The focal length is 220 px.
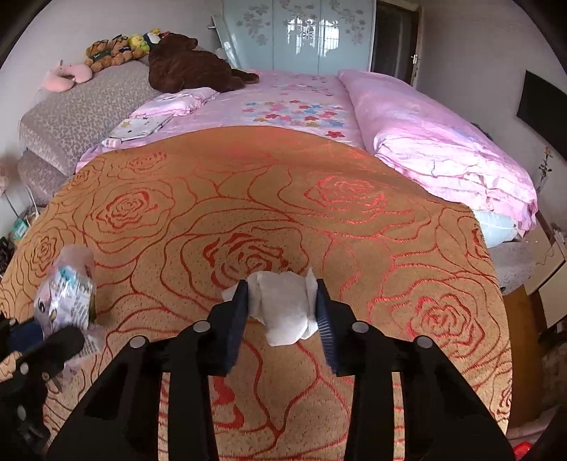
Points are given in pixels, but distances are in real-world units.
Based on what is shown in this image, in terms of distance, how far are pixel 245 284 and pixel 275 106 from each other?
2.937 feet

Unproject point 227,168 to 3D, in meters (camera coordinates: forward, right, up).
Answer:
(0.227, -0.059, 0.071)

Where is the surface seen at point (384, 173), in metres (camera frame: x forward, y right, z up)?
(0.247, 0.130, 0.076)

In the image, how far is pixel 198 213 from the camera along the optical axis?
18.0 cm

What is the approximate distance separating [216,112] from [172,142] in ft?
1.99

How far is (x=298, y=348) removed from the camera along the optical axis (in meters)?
0.11

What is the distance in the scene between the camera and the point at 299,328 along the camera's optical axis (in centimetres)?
10.7

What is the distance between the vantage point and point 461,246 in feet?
0.54

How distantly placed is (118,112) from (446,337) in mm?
1308

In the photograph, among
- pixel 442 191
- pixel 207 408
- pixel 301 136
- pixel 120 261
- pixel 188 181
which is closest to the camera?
pixel 207 408

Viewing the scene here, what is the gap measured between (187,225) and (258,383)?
0.13 m

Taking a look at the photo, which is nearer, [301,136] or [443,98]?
[301,136]

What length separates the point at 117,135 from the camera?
0.68 m

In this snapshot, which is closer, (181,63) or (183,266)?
(183,266)

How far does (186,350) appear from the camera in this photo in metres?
0.06

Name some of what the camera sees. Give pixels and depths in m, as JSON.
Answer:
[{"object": "tissue", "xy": [286, 306], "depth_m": 0.109}, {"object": "orange rose blanket", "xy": [248, 198], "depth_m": 0.194}]

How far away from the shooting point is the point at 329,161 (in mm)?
257

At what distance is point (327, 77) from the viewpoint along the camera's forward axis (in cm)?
160.2
